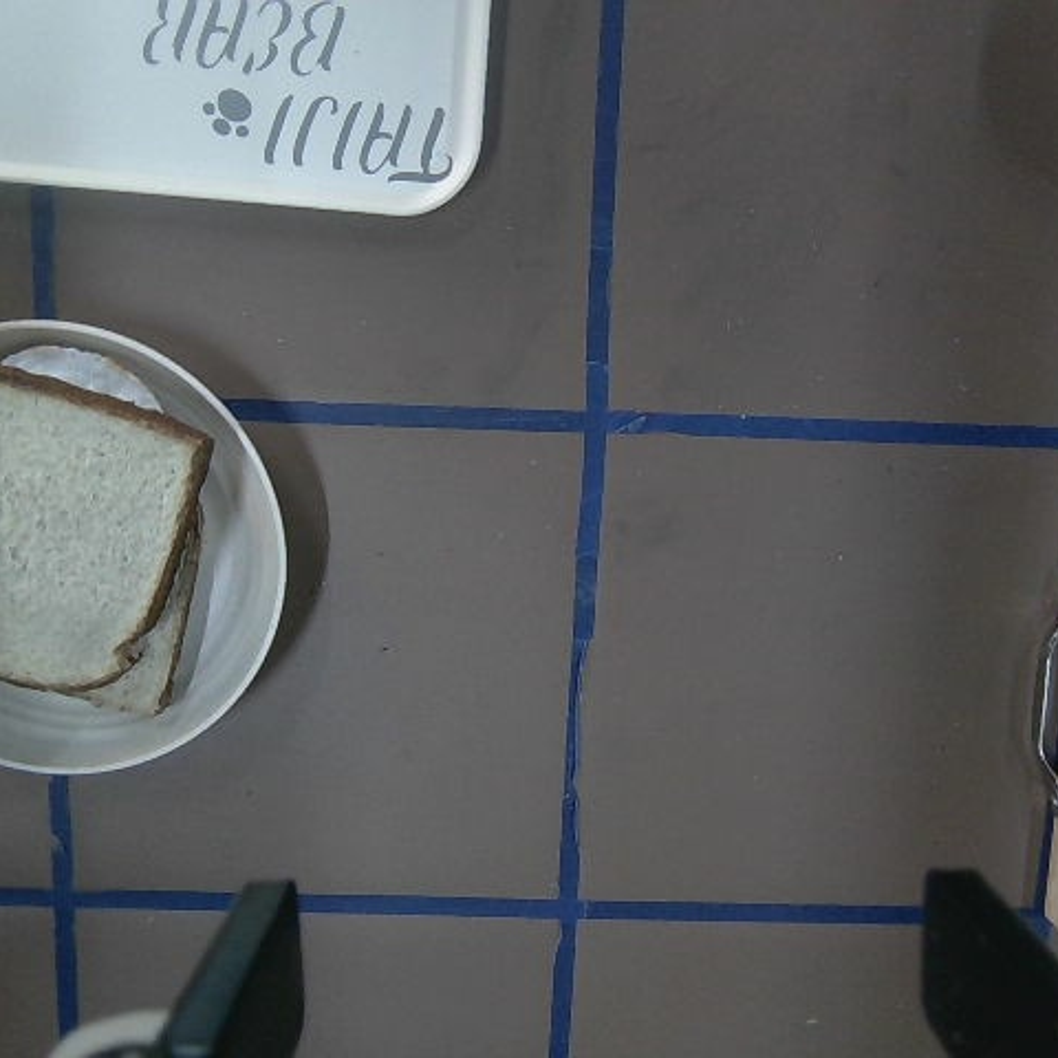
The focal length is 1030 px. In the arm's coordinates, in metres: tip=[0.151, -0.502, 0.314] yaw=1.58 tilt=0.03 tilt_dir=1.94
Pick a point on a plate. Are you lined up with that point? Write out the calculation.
Plate: at (23, 728)
Spot straight below the gripper: (537, 584)
Error right in the image: about -0.238 m
Error up in the image: about -0.060 m
Image right, in the arm's axes = (cos(yaw), sin(yaw)) = (cos(1.58), sin(1.58)) = (-0.009, 1.000)
Image up, in the arm's axes = (-sin(yaw), cos(yaw)) = (-1.000, -0.009)
Move = error right * image right + error up * image up = -0.238 * (-0.009, 1.000) + (-0.060) * (-1.000, -0.009) = (0.062, -0.237) m
Goal = tip + move = (0.151, -0.502) + (0.062, -0.237) = (0.213, -0.739) m
Distance to move = sqrt(0.062^2 + (-0.237)^2) = 0.245 m
Lined up (within 0.02 m)? 0.245 >= 0.02, so no
